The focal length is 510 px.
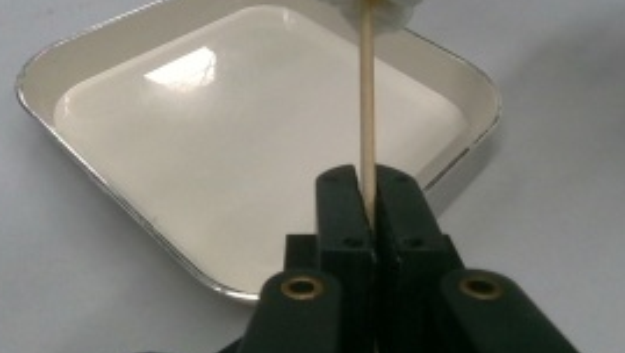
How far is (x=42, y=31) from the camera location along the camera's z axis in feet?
0.783

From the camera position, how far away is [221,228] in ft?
0.566

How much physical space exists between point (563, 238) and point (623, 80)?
123 mm

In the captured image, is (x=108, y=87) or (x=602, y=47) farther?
(x=602, y=47)

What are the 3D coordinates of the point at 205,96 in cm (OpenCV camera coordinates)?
(-4.6, -3.4, 21.6)

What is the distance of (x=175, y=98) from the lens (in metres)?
0.213

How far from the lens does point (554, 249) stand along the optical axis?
7.19 inches

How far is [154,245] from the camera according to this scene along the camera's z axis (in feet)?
0.548

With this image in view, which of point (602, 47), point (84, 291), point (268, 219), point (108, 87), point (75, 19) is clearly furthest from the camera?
point (602, 47)

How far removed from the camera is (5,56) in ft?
0.732

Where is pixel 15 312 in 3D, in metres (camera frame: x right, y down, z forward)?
(-0.088, 0.040, 0.147)

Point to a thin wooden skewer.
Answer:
(368, 110)

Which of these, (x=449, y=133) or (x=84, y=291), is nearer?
(x=84, y=291)

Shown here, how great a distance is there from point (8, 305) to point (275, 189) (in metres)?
0.092

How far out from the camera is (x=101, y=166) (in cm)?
18.5

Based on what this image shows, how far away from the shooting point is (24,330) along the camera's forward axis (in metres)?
0.144

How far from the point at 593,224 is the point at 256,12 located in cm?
18.5

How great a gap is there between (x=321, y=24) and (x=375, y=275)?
0.196 metres
